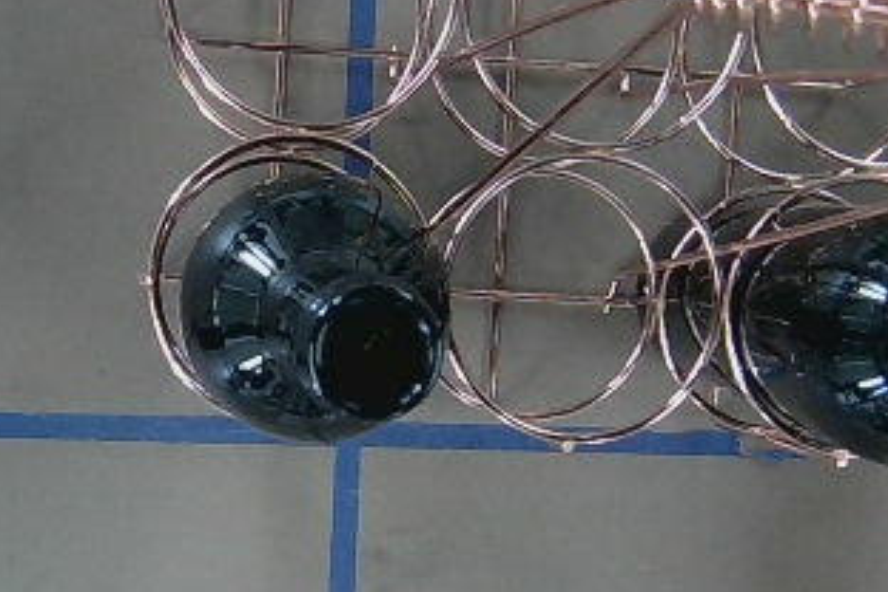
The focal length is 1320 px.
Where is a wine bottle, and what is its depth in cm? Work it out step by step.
Pixel: (266, 308)
Edges: (315, 175), (315, 439)
Apparent span = 439 − 175 = 264 px
Physical span ≈ 6.9 cm
Depth = focal length × physical span ÷ apparent span = 1320 × 6.9 ÷ 264 = 34.5 cm
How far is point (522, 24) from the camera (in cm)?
49.8
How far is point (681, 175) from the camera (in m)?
0.500
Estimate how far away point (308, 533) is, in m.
0.502
